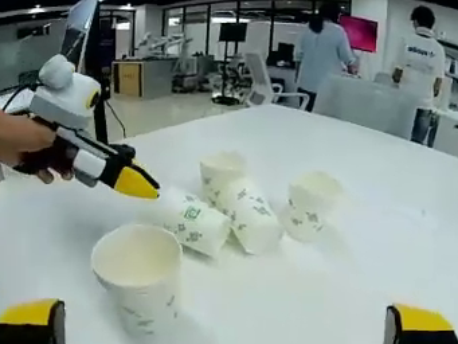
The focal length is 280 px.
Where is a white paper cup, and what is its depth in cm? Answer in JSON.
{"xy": [255, 225], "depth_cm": 33.5}
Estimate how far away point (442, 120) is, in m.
1.989
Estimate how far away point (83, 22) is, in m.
0.533
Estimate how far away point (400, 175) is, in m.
0.622
